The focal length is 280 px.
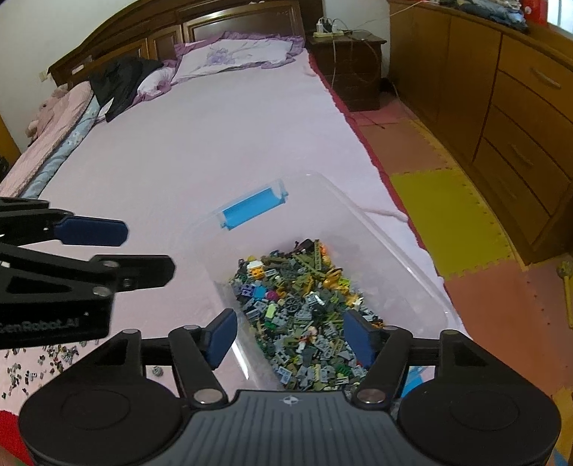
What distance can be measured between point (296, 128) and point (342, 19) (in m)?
1.400

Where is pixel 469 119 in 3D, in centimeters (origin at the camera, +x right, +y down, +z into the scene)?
(82.2, -52.7, 98.7)

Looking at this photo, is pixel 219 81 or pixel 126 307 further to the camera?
pixel 219 81

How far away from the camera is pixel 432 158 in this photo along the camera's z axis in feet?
4.121

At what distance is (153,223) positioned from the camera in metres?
0.525

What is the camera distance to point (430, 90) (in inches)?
49.27

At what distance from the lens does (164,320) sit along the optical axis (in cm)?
37.6

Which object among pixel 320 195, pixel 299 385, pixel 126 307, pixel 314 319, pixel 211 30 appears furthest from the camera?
pixel 211 30

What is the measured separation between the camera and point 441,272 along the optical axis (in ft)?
2.801

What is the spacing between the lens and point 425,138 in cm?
136.8

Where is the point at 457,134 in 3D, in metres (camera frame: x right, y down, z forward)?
(0.835, -0.500, 1.122)

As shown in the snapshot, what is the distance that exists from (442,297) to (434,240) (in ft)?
2.779

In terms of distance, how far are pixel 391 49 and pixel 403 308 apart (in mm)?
1933

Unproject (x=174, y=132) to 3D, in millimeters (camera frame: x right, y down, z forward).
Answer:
(-370, -336, 827)

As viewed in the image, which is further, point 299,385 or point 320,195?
point 320,195

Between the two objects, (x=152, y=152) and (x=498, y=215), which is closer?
(x=152, y=152)

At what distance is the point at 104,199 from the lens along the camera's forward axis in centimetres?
63.5

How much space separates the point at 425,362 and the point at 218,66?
1.576m

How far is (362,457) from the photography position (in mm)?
36

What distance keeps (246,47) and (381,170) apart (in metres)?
1.258

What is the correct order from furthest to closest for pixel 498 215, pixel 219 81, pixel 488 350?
pixel 219 81 → pixel 498 215 → pixel 488 350

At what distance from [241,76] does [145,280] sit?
127.4 cm

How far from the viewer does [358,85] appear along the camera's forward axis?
1.455 m
